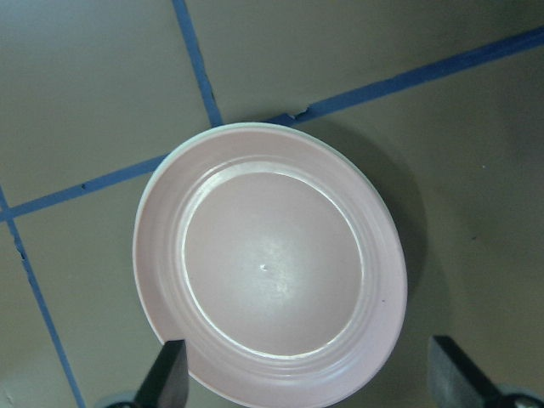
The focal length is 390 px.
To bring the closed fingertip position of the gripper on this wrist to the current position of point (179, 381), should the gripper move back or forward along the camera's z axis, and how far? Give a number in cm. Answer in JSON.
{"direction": "back", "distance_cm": 2.5}

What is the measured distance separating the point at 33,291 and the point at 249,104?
0.964 ft

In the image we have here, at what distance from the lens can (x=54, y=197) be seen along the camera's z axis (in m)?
0.359

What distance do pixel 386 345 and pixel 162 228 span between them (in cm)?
18.6

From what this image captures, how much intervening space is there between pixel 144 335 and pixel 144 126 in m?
0.189

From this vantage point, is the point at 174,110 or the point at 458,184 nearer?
the point at 458,184

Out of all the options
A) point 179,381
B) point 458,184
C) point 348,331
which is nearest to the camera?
point 179,381

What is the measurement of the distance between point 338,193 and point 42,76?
0.888 feet

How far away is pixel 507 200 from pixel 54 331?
16.47 inches

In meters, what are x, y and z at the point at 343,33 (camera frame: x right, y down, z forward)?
(0.045, -0.112, 0.257)

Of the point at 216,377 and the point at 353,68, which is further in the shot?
the point at 216,377

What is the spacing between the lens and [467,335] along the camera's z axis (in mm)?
275

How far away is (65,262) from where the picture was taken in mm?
372

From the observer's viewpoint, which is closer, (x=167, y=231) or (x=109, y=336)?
(x=167, y=231)

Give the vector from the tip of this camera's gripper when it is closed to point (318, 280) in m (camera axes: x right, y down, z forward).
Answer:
(0.020, -0.002, 0.133)

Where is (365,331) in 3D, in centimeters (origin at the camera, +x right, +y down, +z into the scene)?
(6.5, 9.0, 28.1)

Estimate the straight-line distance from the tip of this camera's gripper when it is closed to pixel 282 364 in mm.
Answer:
165

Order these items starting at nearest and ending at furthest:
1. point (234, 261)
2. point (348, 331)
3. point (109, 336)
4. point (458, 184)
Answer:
point (458, 184), point (348, 331), point (234, 261), point (109, 336)

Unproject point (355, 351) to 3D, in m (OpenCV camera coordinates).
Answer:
(0.059, 0.105, 0.284)

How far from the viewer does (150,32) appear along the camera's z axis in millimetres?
297

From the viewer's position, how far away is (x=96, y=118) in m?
0.328

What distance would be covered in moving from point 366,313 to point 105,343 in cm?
25.4

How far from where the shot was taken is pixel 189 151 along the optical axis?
28.0 centimetres

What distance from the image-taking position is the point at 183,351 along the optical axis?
14.1cm

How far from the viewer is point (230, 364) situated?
31.8cm

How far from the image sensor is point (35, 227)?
374 mm

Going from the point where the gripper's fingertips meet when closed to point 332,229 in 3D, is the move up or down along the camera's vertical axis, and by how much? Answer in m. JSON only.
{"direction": "up", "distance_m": 0.041}
